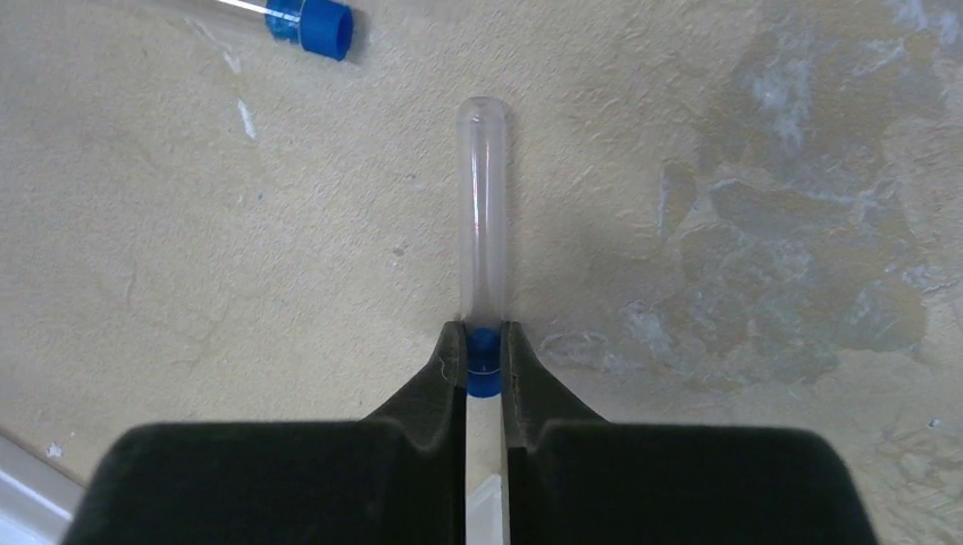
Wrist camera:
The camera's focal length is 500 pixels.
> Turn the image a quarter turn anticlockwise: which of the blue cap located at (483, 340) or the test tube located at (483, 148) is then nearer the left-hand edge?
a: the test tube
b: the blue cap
a
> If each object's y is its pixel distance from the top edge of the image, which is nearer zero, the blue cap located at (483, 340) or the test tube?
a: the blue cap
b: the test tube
b
